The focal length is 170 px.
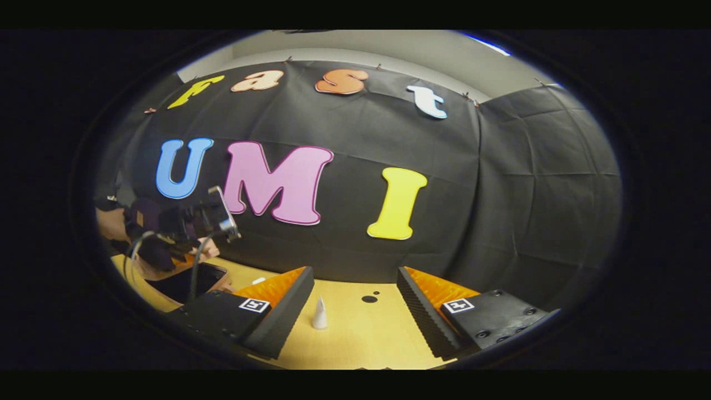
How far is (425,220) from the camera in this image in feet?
1.901

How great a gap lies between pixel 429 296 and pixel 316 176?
463 mm

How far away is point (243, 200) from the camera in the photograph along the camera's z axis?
1.488 ft

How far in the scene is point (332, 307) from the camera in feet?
1.538

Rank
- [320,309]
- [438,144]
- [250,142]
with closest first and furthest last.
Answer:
[320,309]
[250,142]
[438,144]

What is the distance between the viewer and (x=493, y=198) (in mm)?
541

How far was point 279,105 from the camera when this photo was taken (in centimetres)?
40.3

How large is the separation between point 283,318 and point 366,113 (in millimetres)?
594

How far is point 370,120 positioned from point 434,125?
258mm

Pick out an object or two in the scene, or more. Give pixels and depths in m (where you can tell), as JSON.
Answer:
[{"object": "suitcase", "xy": [186, 280]}, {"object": "tube", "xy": [319, 314], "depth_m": 0.314}]

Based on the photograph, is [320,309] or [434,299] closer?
[434,299]

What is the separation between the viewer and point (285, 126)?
1.400ft

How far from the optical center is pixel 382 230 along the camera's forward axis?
56.2 cm

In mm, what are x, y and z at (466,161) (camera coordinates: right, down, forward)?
(467, -245, 553)

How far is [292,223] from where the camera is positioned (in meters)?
0.509

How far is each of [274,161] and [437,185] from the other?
0.563 m

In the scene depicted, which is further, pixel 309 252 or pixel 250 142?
pixel 309 252

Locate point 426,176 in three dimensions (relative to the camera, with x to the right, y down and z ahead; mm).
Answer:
(248, -147, 539)
